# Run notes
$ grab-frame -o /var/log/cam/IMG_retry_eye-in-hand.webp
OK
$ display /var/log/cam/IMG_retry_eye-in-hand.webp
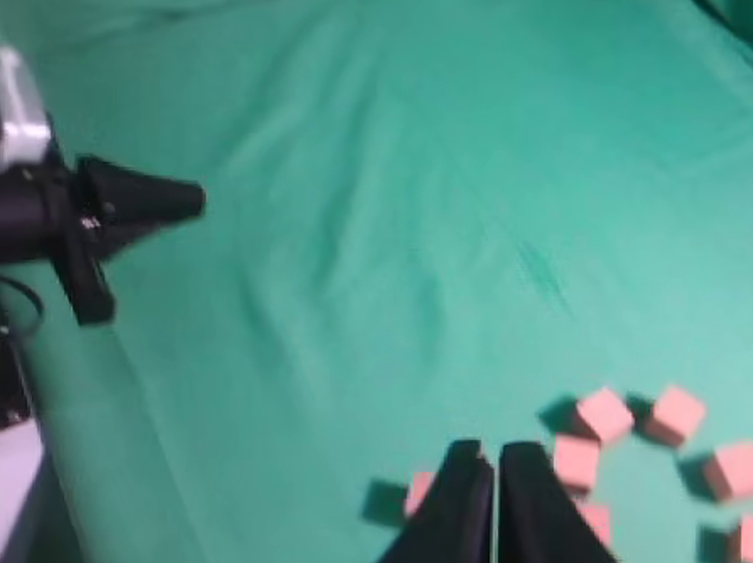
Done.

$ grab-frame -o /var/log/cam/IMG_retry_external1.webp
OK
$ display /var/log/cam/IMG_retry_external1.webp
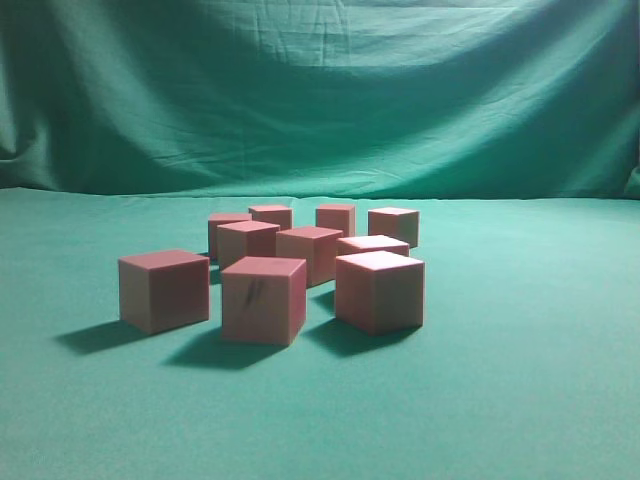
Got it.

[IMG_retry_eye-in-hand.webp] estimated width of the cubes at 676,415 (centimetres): 3.3
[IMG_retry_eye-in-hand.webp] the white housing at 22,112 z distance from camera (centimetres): 53.1
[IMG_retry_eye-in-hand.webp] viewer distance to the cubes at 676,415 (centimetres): 58.8
